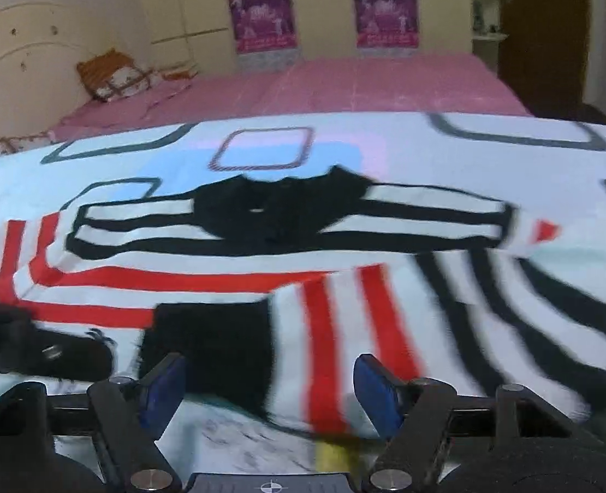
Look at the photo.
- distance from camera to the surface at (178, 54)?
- 2.28 m
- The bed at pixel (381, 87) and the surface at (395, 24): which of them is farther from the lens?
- the surface at (395, 24)
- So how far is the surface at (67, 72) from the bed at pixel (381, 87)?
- 1.35 m
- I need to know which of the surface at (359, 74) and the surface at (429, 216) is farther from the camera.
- the surface at (359, 74)
